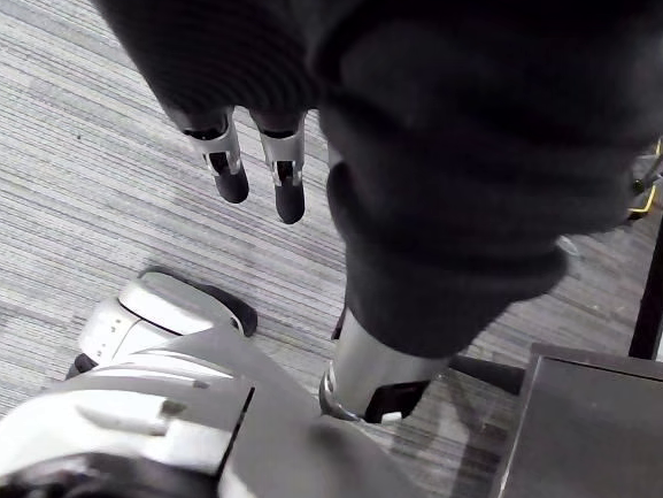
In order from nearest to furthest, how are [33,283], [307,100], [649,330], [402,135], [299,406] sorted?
[402,135]
[307,100]
[299,406]
[33,283]
[649,330]

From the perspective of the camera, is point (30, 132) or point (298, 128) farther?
point (30, 132)

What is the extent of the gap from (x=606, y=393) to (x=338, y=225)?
0.390 m

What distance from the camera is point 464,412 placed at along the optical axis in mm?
653

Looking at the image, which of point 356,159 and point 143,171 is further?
point 143,171

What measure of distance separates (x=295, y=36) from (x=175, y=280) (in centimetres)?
52.8

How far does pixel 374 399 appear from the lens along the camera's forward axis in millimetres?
92

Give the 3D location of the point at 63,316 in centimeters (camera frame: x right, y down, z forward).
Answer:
(-39.5, 10.0, 50.9)

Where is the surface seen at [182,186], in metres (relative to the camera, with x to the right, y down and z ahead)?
(-0.236, -0.097, 0.553)

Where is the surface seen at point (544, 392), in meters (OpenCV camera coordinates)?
(0.239, 0.162, 0.387)

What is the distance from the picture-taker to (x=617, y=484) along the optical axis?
28.6 centimetres

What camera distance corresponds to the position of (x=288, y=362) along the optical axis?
578 mm

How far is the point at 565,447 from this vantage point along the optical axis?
1.111ft

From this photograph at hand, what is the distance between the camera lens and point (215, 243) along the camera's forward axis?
560 millimetres

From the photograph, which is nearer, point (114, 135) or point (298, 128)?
point (298, 128)

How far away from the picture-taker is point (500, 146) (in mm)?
49

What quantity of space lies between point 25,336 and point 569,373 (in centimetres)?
70.7

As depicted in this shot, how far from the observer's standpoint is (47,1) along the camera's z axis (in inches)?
20.51

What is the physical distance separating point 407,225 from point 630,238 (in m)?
0.929

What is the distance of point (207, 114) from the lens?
114mm

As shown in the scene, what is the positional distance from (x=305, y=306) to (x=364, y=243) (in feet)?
1.758

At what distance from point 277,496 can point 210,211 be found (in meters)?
0.523

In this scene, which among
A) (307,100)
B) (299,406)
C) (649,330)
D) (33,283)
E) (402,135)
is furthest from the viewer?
(649,330)
